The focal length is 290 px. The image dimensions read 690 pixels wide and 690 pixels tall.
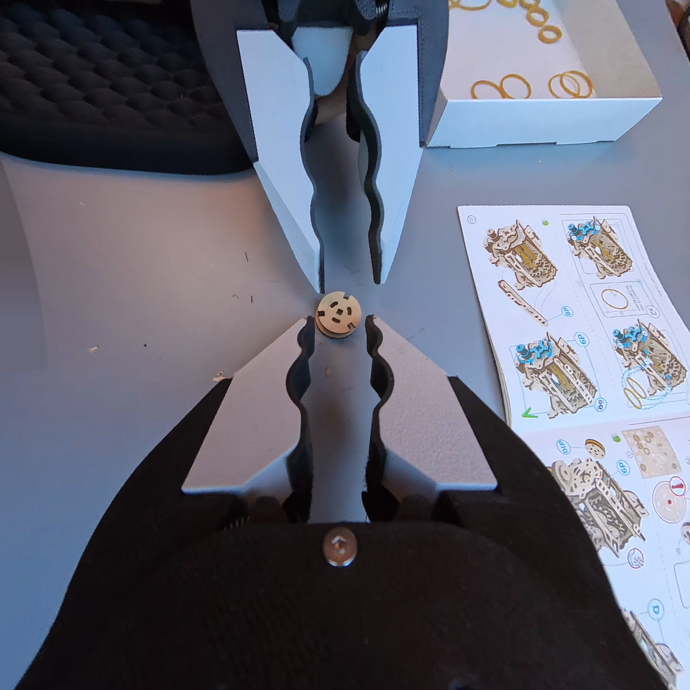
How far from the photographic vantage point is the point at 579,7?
0.819 ft

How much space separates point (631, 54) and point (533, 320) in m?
0.231

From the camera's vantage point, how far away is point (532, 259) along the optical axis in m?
0.200

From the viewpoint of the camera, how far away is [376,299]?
7.06 inches

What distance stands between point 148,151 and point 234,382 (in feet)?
0.542

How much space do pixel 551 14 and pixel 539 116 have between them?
16.5cm

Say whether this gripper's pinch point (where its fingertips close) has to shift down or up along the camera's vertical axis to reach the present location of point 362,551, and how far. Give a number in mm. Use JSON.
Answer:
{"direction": "down", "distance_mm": 49}

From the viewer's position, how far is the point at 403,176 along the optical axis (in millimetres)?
134

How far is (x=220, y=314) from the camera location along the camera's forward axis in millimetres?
165

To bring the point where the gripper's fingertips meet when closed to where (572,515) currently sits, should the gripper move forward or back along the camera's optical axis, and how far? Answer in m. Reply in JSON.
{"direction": "back", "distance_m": 0.095}

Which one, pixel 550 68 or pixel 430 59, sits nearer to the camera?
pixel 430 59

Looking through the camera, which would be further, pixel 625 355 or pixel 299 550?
pixel 625 355

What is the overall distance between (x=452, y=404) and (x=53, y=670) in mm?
89

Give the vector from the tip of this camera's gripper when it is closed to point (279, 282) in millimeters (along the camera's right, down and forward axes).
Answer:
(-38, -24, 21)

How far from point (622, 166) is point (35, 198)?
412 mm

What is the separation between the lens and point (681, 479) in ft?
0.558

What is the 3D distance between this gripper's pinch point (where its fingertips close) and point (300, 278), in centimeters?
4.4

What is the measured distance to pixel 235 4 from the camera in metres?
0.104

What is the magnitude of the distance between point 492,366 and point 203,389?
0.169 meters

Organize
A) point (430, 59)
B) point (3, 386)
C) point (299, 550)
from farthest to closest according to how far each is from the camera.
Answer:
point (3, 386) → point (430, 59) → point (299, 550)

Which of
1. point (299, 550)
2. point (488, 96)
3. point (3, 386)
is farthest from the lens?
point (488, 96)

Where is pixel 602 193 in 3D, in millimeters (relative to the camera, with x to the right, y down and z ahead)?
(199, -117, 224)

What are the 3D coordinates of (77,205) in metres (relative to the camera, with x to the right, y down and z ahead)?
(-0.156, -0.081, 0.169)

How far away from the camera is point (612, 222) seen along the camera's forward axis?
0.217 m

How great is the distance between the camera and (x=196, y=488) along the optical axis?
0.063m

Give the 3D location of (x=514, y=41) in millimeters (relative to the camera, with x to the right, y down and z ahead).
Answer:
(147, -263, 251)

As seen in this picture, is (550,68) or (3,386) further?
(550,68)
